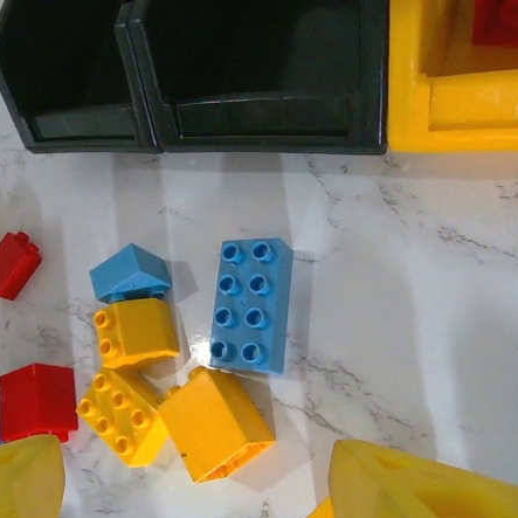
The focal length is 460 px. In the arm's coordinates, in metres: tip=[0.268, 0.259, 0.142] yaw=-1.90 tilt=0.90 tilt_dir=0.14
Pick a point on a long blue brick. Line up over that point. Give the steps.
Long blue brick: at (250, 304)
Where the gripper would land: (346, 456)
Error right in the image ≈ -0.032 m
Error up in the image ≈ 0.067 m
Image right, in the arm's axes = (cos(yaw), sin(yaw)) = (cos(-1.90), sin(-1.90)) = (-0.323, -0.946)
Image up, in the arm's axes = (-sin(yaw), cos(yaw)) = (0.946, -0.323)
Move = error right × image right + error up × image up = -0.032 × (-0.323, -0.946) + 0.067 × (0.946, -0.323) = (0.074, 0.009) m
Target = tip + move = (0.268, 0.259) + (0.074, 0.009) = (0.342, 0.268) m
Length of the move = √(0.074² + 0.009²) = 0.075 m
Lined up before the move (within 0.02 m)? 0.075 ≥ 0.02, so no
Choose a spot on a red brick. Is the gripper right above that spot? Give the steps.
Red brick: at (38, 400)
Where the gripper would land: (346, 456)
Error right in the image ≈ -0.157 m
Error up in the image ≈ 0.028 m
Image right, in the arm's axes = (cos(yaw), sin(yaw)) = (cos(-1.90), sin(-1.90)) = (-0.323, -0.946)
Image up, in the arm's axes = (-sin(yaw), cos(yaw)) = (0.946, -0.323)
Move = error right × image right + error up × image up = -0.157 × (-0.323, -0.946) + 0.028 × (0.946, -0.323) = (0.077, 0.139) m
Target = tip + move = (0.268, 0.259) + (0.077, 0.139) = (0.345, 0.398) m
Length of the move = √(0.077² + 0.139²) = 0.159 m
Lined up (within 0.02 m)? 0.159 ≥ 0.02, so no
